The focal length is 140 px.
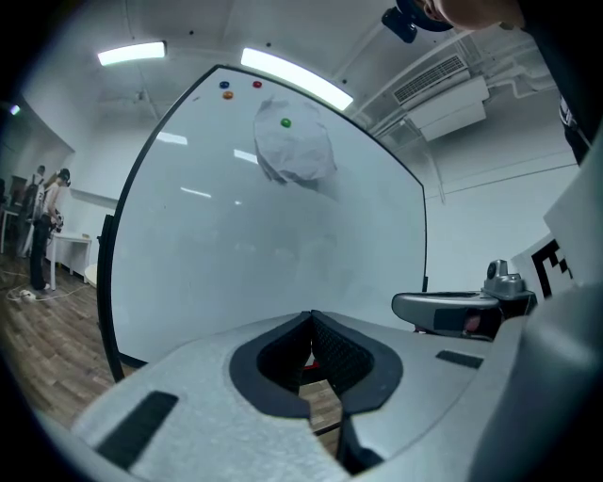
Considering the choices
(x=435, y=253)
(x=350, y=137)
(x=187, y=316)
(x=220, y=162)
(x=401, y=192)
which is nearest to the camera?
(x=187, y=316)

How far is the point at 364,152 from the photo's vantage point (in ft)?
1.562

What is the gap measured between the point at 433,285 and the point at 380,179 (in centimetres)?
143.9

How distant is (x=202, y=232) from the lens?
0.817 ft

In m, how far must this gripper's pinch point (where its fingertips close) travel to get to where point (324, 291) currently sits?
0.272

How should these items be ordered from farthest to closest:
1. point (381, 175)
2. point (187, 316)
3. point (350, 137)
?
point (381, 175) → point (350, 137) → point (187, 316)

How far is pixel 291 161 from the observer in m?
0.333

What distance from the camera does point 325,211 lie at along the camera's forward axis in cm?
37.9

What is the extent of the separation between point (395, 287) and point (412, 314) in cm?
49.9

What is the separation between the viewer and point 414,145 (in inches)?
55.79

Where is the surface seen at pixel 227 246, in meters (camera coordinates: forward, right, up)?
(0.271, -0.161, -0.013)

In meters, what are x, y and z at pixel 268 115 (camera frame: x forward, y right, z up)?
(0.313, -0.105, 0.348)

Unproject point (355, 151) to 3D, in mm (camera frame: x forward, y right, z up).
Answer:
(455, 183, 327)

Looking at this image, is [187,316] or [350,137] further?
[350,137]

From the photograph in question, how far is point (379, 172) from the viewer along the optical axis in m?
0.505

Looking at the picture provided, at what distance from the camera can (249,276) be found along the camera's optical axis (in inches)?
11.26

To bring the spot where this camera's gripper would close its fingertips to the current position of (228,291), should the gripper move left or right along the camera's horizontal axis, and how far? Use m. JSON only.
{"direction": "left", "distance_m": 0.169}

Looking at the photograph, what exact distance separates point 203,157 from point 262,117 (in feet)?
0.641

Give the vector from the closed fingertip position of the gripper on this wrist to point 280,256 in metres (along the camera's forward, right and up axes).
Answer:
(0.209, -0.066, 0.016)

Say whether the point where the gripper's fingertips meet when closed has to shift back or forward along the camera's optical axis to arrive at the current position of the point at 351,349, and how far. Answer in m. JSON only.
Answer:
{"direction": "back", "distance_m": 0.051}

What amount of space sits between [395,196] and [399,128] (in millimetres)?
1691

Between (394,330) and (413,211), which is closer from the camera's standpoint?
(394,330)

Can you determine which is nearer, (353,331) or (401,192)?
(353,331)

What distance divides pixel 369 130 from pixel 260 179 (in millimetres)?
2021

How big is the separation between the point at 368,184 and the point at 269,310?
19.78 inches

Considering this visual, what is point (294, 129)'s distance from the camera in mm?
344

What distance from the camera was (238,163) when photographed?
0.285m
